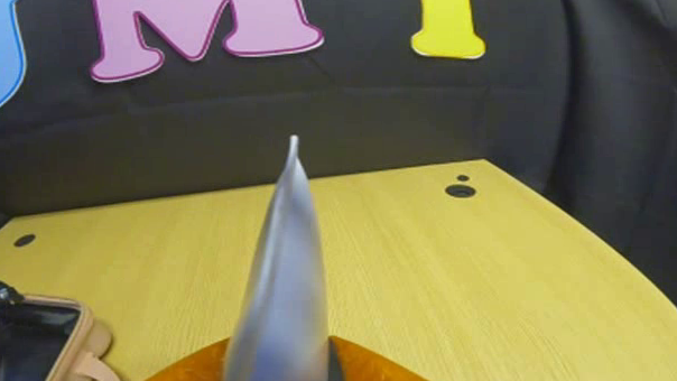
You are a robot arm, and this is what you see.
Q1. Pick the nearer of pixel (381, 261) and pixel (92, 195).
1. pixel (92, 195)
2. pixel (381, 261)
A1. 2.

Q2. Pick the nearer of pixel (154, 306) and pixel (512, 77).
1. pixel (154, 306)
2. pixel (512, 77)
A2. 1.

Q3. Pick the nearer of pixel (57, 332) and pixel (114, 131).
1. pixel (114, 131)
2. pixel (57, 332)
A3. 2.

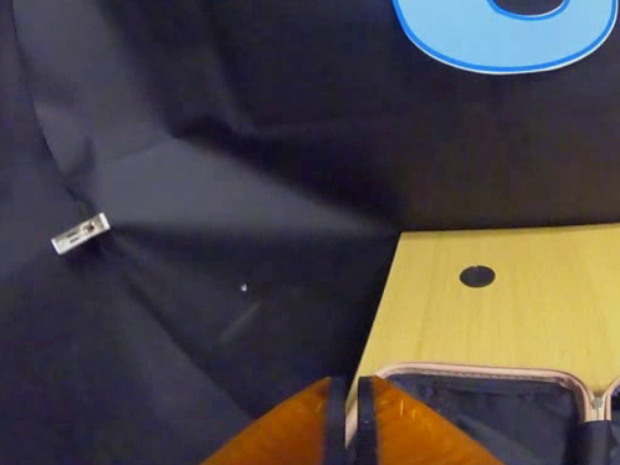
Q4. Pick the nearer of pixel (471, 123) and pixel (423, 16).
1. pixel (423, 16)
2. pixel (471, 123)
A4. 1.

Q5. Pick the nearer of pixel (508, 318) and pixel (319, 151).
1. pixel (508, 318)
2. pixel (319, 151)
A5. 1.

